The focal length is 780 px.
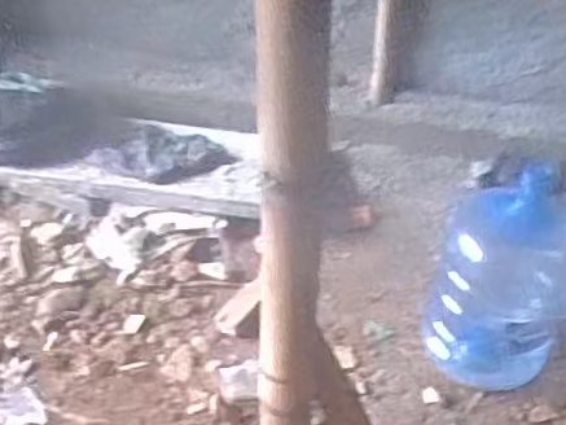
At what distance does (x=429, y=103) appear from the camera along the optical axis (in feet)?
7.539

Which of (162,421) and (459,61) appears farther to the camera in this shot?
(459,61)

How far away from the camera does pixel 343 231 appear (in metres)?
2.150

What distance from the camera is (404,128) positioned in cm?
230.3

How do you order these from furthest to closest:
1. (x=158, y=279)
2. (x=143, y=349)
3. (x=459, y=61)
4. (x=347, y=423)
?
(x=459, y=61) > (x=158, y=279) > (x=143, y=349) > (x=347, y=423)

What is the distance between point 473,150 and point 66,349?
1.258 meters

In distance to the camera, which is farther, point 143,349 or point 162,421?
point 143,349

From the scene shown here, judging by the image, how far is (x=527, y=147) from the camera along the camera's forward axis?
2253mm

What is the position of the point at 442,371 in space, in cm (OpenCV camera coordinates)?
(36.0, 35.9, 175.4)

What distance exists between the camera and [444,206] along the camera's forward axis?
224.0 centimetres

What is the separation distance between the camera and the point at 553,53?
2161 mm

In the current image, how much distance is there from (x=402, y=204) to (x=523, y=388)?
27.26 inches

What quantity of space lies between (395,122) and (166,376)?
103.0cm

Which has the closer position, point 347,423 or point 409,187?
point 347,423

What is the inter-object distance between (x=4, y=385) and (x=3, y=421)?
99 mm

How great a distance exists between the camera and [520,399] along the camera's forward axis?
1696 mm

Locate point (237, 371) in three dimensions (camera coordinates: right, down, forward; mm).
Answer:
(-101, 353, 1742)

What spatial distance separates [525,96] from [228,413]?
125.6 cm

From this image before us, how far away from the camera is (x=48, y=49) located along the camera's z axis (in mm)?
2482

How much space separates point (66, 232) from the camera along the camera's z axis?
2.157 m

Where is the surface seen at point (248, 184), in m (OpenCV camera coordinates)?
(-0.097, -0.077, 2.175)

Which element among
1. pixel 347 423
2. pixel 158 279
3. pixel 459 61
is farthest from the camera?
pixel 459 61

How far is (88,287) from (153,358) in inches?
12.38
